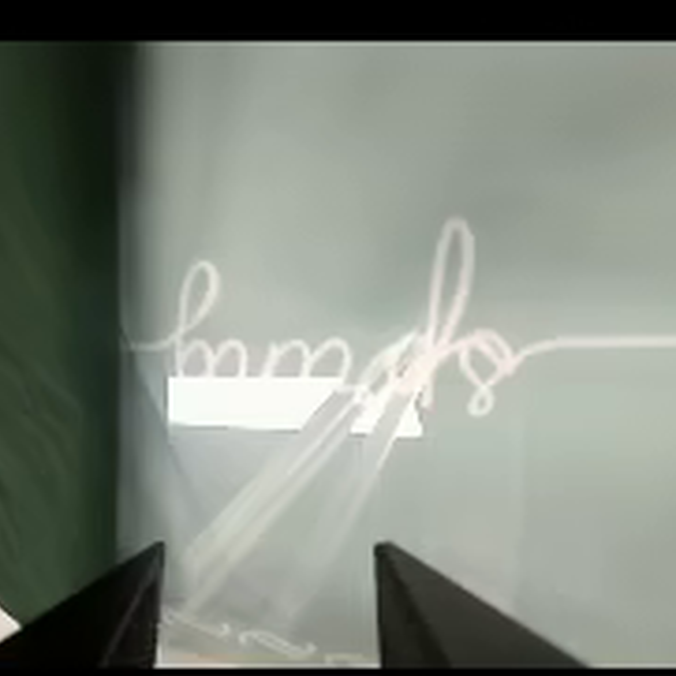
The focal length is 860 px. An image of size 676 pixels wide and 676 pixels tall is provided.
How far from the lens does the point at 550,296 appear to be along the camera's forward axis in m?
0.173

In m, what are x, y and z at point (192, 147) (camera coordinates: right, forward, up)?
(-0.033, 0.195, 0.043)

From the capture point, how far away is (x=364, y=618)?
25.5 centimetres

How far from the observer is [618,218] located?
160 millimetres

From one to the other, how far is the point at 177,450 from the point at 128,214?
0.076m

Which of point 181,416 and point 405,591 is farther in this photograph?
point 181,416

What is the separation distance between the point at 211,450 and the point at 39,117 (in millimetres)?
101

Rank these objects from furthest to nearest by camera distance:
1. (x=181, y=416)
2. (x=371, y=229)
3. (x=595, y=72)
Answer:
(x=181, y=416)
(x=371, y=229)
(x=595, y=72)

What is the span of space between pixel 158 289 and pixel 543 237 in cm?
10.2

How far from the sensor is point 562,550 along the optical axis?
205mm

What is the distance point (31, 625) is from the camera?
14.0 cm

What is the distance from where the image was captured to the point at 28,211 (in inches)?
9.12

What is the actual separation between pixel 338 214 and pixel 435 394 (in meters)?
0.047

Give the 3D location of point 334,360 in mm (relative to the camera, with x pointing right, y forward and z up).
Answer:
(-1, 207, -5)

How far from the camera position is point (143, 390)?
248 millimetres

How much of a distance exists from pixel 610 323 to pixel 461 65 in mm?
56

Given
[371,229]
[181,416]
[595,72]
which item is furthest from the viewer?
[181,416]

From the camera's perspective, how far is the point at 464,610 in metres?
0.153

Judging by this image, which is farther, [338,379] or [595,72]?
[338,379]

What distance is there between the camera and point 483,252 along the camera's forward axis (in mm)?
175

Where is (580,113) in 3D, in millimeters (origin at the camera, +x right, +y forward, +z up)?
(41, 154, 38)

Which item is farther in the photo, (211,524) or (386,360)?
(211,524)

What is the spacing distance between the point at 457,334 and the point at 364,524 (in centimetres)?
7.1
